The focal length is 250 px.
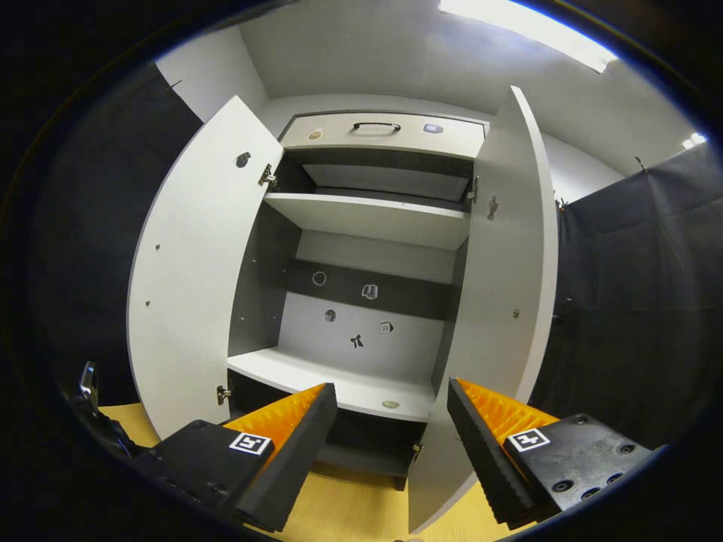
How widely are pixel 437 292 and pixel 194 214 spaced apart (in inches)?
26.02

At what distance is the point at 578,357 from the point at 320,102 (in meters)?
2.483

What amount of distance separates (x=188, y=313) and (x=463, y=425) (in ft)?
1.509

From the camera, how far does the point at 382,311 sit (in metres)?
0.709

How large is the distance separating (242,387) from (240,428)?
0.584 meters

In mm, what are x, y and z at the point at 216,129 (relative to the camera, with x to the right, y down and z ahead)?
(-277, -295, 308)

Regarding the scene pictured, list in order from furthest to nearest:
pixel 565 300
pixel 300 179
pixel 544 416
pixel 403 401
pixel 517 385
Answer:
1. pixel 565 300
2. pixel 300 179
3. pixel 403 401
4. pixel 517 385
5. pixel 544 416

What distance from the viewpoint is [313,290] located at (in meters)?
0.749

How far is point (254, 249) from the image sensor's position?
1.811 feet

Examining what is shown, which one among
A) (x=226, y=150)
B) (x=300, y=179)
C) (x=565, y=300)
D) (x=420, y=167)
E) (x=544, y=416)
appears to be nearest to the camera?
(x=544, y=416)

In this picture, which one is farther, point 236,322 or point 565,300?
point 565,300

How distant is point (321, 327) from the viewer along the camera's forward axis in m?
0.727

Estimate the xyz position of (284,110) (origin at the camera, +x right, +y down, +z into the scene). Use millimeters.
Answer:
(-663, -1452, 1450)

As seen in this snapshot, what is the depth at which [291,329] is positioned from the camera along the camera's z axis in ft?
2.425

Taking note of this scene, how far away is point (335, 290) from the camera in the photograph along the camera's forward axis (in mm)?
739

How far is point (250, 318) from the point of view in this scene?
1.893 feet

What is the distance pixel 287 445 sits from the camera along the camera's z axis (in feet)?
0.234

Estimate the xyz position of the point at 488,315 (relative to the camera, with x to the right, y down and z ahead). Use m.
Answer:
(0.151, 0.060, 0.255)

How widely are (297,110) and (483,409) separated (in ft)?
6.869

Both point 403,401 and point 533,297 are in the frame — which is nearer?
point 533,297

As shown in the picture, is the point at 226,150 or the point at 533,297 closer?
the point at 533,297

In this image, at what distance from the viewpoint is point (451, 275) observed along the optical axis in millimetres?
696

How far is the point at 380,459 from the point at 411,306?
0.509 meters
